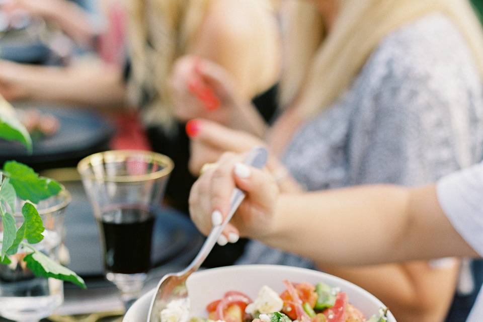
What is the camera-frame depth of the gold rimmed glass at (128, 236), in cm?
78.7
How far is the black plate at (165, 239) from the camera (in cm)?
106.8
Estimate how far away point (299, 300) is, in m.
0.59
